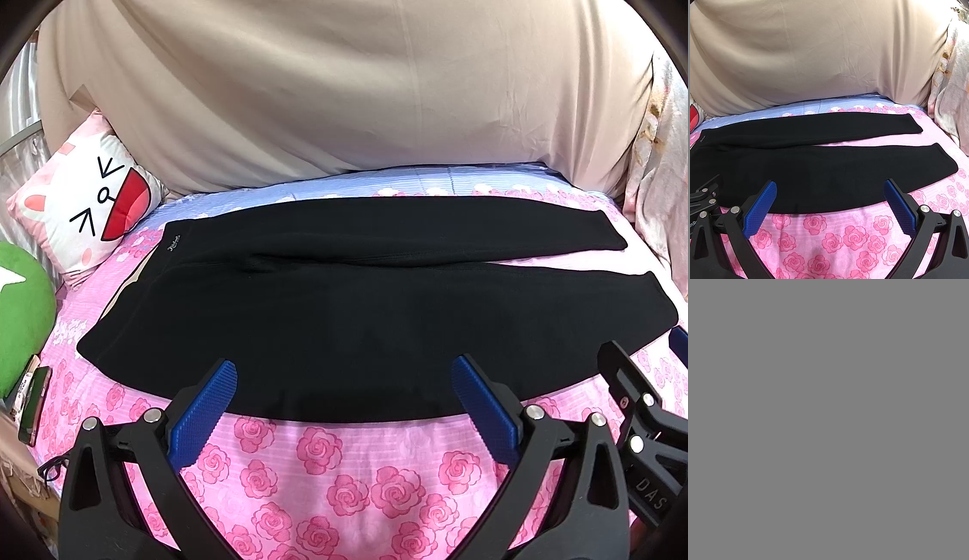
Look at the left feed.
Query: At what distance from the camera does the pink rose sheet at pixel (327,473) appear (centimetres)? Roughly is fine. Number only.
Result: 16
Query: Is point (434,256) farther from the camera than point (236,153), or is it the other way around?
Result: point (236,153)
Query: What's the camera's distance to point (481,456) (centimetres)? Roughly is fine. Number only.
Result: 15
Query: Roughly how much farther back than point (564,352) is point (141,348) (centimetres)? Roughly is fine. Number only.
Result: 6
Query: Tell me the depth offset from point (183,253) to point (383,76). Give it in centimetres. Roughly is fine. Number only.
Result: -8
